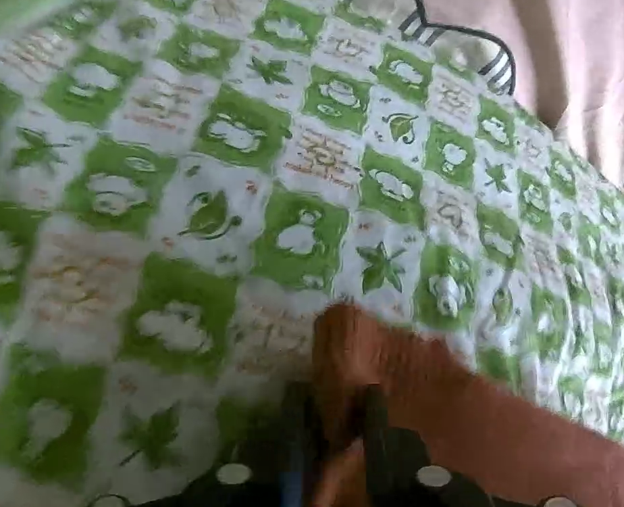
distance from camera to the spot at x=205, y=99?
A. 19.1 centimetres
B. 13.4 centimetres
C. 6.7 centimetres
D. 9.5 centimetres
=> A.
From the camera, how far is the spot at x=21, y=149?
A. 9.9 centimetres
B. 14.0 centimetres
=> B.
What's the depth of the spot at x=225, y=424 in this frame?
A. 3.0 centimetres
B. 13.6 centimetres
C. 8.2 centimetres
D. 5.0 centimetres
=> B.
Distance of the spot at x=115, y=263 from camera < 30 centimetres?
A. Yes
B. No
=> A.
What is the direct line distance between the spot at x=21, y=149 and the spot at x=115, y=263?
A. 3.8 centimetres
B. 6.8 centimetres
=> B.
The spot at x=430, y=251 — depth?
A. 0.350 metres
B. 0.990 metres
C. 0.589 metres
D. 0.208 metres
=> D.
